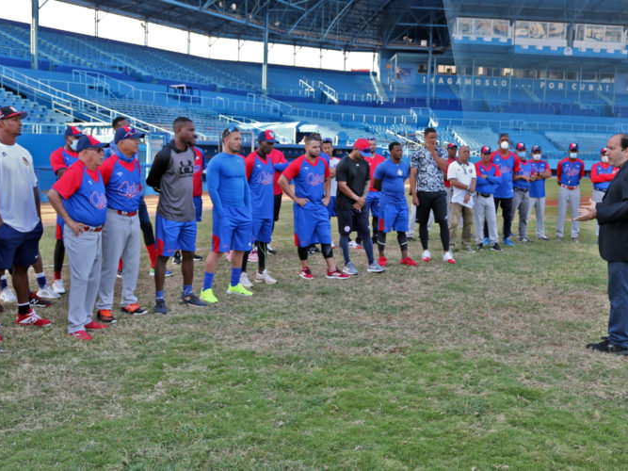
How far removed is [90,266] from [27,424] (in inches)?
85.1

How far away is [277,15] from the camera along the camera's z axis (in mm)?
49797

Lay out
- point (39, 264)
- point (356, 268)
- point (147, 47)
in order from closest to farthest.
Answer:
point (39, 264) → point (356, 268) → point (147, 47)

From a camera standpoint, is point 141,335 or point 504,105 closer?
point 141,335

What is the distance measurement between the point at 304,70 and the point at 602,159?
1863 inches

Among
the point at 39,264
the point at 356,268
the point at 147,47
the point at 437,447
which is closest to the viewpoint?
the point at 437,447

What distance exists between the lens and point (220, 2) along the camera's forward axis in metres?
43.2

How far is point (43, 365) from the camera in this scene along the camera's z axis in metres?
4.93

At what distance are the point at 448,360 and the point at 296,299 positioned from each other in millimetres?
2679

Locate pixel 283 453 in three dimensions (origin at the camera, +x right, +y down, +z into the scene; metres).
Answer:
(-0.18, 1.32, 3.50)

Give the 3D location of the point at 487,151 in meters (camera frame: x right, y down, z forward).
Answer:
(3.42, -1.66, 11.44)

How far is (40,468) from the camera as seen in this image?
10.8 feet

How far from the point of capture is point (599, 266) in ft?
32.1

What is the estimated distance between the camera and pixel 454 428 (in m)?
3.85

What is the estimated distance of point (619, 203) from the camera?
17.3 ft

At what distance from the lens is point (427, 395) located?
441cm

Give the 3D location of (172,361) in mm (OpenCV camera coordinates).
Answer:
(-1254, 1116, 5096)

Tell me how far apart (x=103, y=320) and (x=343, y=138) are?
31.5 metres

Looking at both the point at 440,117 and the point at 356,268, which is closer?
the point at 356,268

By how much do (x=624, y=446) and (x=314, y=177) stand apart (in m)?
5.62

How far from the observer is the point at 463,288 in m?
8.05

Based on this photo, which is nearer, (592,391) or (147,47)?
(592,391)

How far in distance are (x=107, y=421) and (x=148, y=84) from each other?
36745 millimetres
